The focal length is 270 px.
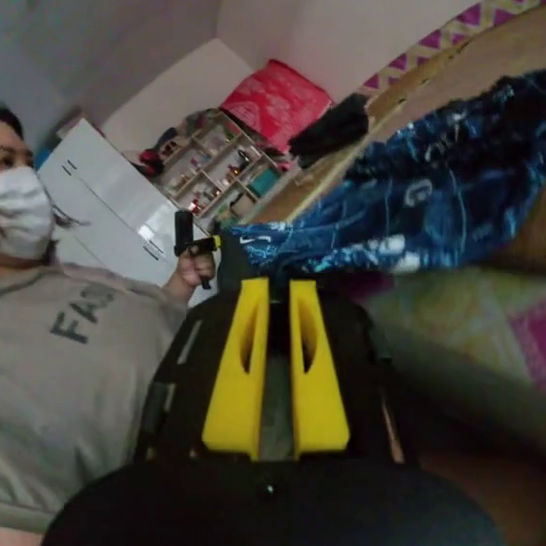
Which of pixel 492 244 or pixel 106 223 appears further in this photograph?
pixel 106 223

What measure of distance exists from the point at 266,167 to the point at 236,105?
833 mm

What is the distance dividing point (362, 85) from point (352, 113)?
1.996m

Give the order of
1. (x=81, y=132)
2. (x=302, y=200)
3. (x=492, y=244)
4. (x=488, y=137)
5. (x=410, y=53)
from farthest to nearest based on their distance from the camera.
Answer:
(x=81, y=132) > (x=410, y=53) > (x=302, y=200) > (x=488, y=137) > (x=492, y=244)

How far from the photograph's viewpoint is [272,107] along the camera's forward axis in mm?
2755

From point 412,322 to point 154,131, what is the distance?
11.830 ft

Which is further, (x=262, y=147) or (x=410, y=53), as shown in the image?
(x=262, y=147)

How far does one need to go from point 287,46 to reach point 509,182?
10.605 ft

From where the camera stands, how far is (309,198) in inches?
35.04

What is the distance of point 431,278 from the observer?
255mm

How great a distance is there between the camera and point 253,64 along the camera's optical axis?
2.974 m

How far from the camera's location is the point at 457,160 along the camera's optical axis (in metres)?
0.328

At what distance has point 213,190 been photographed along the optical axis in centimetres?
315.0

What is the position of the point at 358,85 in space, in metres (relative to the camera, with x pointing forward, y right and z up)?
(2.274, 0.845, 1.898)

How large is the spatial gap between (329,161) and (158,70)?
313.1cm

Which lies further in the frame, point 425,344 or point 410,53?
point 410,53

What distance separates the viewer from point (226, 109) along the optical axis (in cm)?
277.9

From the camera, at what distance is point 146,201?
2.564m

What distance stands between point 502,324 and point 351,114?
0.930 meters

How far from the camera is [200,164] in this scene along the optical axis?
3082mm

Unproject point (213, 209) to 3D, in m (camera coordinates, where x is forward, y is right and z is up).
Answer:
(3.193, -0.727, 0.772)

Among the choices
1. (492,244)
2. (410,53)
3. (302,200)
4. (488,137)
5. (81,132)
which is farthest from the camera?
(81,132)

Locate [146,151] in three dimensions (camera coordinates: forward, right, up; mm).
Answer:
(2775, -1470, 1411)
